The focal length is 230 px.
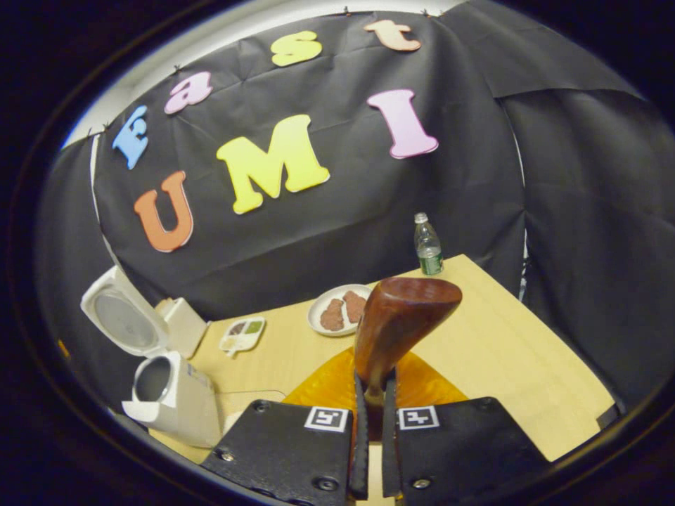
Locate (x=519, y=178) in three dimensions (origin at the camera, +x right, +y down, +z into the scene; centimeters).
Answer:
(69.7, -34.5, 62.1)

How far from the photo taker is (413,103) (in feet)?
1.876

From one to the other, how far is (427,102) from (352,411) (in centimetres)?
87.8

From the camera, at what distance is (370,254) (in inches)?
29.26

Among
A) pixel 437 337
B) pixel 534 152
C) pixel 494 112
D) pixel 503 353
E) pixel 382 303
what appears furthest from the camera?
pixel 494 112

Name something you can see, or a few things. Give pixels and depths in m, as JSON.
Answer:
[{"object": "divided dish", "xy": [241, 334], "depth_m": 0.613}, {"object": "plate", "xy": [339, 308], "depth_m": 0.590}, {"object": "green-labelled bottle", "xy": [428, 247], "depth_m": 0.480}]

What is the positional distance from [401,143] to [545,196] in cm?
57.5

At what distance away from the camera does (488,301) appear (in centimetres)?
41.1

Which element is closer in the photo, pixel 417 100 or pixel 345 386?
pixel 345 386

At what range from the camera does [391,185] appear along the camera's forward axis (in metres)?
0.667

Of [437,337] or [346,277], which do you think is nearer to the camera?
[437,337]

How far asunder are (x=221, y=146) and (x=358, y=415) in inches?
34.50

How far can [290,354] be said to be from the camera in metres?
0.491

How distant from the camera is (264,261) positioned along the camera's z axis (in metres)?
0.752

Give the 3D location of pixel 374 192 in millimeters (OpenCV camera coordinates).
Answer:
(112, -215, 677)

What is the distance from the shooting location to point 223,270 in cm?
75.8

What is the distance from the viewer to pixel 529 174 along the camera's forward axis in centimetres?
56.6

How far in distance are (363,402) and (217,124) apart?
93.6 cm
